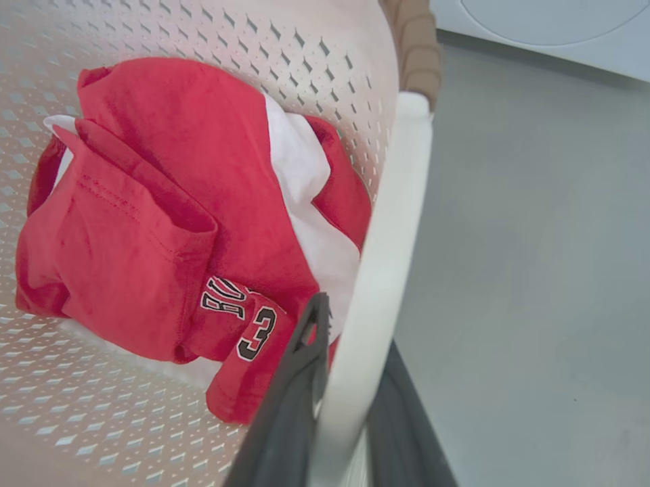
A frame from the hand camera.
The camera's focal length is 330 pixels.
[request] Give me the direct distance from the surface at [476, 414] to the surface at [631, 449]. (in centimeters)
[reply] It comes to 9.1 centimeters.
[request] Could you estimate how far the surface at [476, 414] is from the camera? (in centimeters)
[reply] Looks like 20.3 centimeters.
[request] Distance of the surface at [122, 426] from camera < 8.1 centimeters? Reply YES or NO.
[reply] NO
